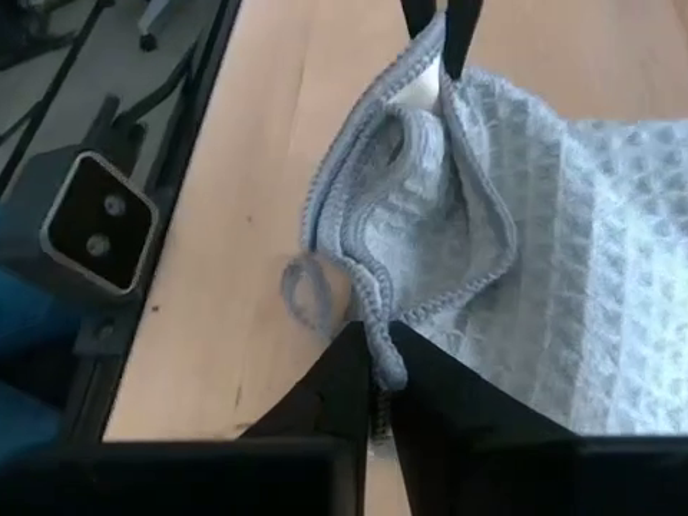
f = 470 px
Camera-to-point (109, 85) range?

about 154.8 cm

Is it point (409, 390) or point (252, 284) that's closer to the camera?

point (409, 390)

Which one is less deep in the scene, point (410, 410) or point (402, 177)?

point (410, 410)

What's the depth to point (482, 59)?

about 21.7 cm

Is point (650, 273) less than 21 cm out from the lens? Reply YES or NO.

YES

